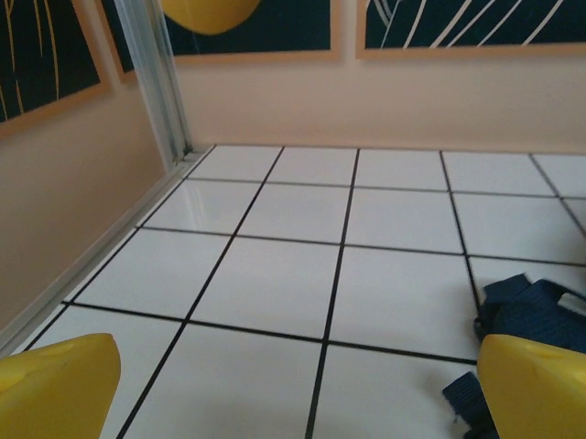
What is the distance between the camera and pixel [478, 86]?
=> About 42.8 centimeters.
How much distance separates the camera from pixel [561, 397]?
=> About 6.7 centimeters.
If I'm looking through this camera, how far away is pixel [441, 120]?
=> About 45.7 centimeters.
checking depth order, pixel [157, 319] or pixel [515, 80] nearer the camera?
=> Pixel [157, 319].
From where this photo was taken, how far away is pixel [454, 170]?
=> About 40.5 centimeters.
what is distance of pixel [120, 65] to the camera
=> About 44.1 centimeters.
